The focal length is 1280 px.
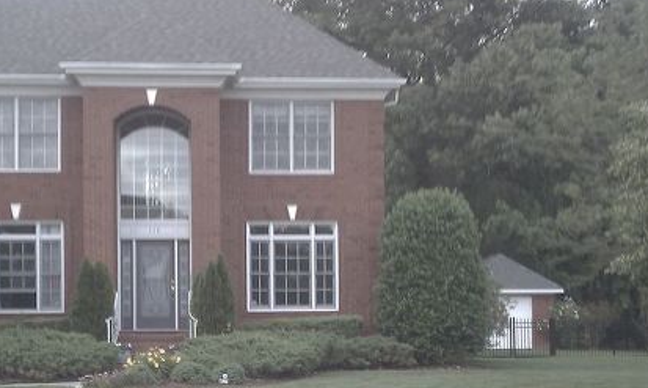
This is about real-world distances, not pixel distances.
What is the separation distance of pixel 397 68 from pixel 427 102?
2.92m

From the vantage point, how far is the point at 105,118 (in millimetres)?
26674

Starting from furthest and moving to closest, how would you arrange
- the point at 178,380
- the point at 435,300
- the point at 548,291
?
the point at 548,291 → the point at 435,300 → the point at 178,380

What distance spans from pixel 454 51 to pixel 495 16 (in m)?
2.39

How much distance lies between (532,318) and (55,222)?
764 inches

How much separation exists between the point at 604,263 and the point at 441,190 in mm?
13137

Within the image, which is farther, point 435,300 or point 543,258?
point 543,258

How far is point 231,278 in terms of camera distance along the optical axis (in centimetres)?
2797

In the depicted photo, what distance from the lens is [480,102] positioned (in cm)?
4475

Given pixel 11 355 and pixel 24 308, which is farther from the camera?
pixel 24 308

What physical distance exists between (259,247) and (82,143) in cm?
458

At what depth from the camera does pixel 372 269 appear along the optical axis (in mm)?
28719

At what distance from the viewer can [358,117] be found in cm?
2872

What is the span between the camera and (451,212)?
2685cm

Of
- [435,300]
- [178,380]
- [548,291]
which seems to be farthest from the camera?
[548,291]

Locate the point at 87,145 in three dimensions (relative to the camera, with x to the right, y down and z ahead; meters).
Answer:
(-4.96, -1.03, 26.59)

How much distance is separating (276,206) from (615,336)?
18.3 metres

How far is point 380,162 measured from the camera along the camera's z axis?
28.8 m

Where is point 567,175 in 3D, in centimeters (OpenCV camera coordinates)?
(836, -63, 4486)

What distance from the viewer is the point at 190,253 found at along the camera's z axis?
27.4m

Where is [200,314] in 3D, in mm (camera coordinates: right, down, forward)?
(-2553, 2491, 26192)

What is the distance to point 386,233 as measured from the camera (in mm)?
27394
